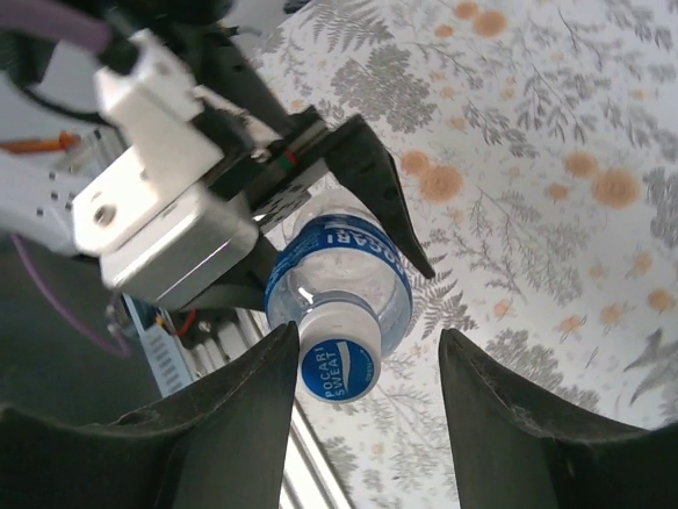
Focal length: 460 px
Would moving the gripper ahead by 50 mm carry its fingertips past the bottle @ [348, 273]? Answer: yes
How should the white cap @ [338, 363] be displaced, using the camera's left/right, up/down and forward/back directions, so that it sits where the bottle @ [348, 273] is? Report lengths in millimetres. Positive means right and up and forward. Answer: (2, 29, 31)
